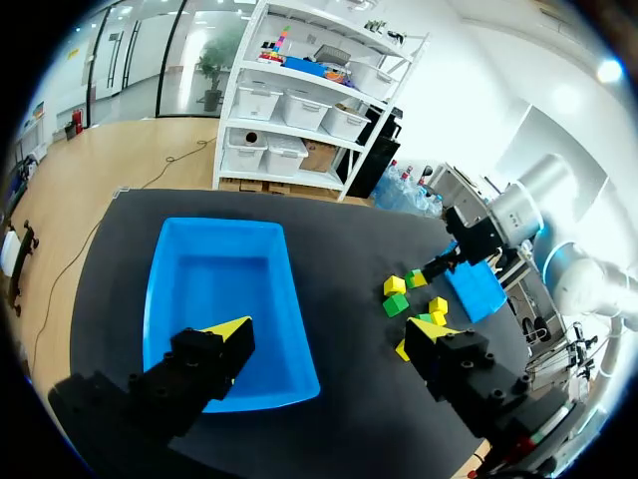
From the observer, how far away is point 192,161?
1492mm

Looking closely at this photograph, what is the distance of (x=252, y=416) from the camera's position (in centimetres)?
17.0

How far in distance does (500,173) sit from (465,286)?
369.0cm

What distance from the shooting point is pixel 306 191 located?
1822mm

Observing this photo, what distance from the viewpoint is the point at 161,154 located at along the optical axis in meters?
1.387

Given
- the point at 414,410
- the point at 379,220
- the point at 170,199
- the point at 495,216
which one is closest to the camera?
the point at 414,410

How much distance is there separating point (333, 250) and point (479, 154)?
138.23 inches

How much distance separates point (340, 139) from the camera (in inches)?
57.08

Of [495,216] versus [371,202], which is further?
[371,202]

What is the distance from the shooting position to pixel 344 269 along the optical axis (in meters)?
0.385

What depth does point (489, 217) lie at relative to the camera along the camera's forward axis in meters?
0.290

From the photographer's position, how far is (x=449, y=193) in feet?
8.922

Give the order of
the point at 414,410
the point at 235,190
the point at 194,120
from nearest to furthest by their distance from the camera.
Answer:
the point at 414,410 → the point at 235,190 → the point at 194,120

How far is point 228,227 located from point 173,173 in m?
1.654

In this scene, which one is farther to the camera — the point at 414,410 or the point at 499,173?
the point at 499,173

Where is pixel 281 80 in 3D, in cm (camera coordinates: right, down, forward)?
(-38.4, -133.3, 129.5)

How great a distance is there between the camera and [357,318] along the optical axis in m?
0.324

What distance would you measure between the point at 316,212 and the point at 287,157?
3.831 feet

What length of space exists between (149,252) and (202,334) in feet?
0.913

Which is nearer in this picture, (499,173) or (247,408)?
(247,408)

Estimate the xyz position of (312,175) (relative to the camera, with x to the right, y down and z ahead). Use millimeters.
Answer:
(-141, -597, 1746)

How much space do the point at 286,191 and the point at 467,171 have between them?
2880 millimetres

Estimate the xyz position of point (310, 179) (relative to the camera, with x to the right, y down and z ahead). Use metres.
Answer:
(-0.152, -0.541, 1.686)
